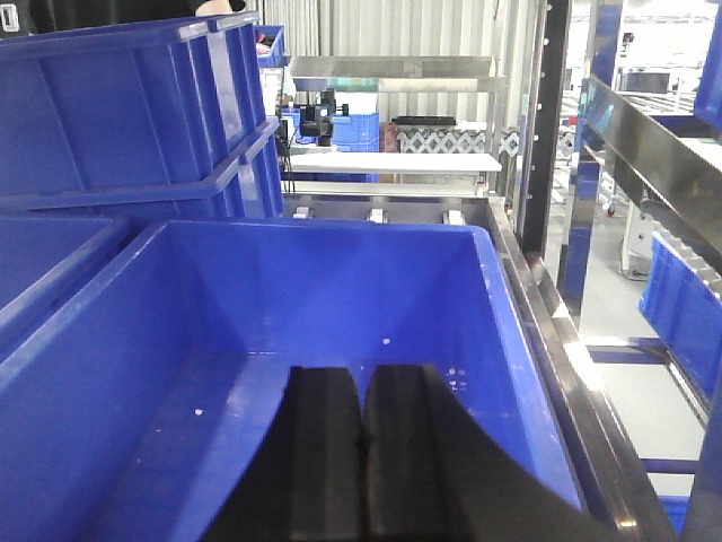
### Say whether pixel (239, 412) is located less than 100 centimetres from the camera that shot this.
yep

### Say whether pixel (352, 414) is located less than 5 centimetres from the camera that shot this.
nope

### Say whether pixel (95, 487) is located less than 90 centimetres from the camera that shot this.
yep

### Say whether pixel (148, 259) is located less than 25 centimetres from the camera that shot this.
nope

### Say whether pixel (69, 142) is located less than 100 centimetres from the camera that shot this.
yep

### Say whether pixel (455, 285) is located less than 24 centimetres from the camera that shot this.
nope

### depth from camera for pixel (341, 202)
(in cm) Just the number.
102.2

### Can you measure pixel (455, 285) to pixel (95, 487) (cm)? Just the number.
37.0

